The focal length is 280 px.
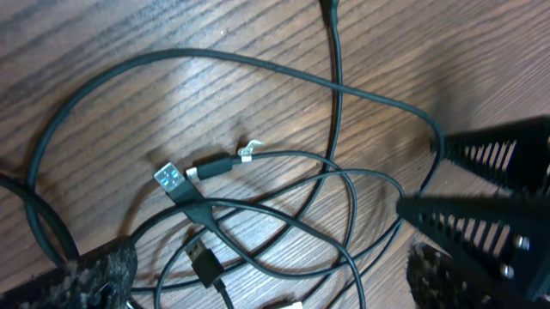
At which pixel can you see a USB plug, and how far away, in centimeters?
(173,179), 15.1 centimeters

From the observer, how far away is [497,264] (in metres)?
0.157

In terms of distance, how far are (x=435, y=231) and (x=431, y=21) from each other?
0.158 metres

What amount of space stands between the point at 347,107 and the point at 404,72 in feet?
0.191

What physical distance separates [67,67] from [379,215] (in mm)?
243

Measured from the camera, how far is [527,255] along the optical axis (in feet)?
0.462

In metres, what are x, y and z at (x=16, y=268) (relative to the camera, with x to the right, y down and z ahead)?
(-0.132, 0.058, 0.141)

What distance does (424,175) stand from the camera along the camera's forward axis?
0.852 feet

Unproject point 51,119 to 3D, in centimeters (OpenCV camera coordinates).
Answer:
(-10.5, -1.7, 13.0)

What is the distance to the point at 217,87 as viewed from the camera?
0.160 meters

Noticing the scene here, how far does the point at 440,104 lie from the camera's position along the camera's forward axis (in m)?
0.243

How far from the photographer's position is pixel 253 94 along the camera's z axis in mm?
170

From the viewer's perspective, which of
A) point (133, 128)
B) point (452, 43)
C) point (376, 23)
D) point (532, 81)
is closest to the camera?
point (133, 128)

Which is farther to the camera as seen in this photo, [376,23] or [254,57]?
[376,23]

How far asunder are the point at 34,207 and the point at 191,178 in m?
0.073

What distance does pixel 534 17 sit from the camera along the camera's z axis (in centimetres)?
26.6

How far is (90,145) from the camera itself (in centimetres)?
14.1

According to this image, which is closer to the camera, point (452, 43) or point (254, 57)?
point (254, 57)
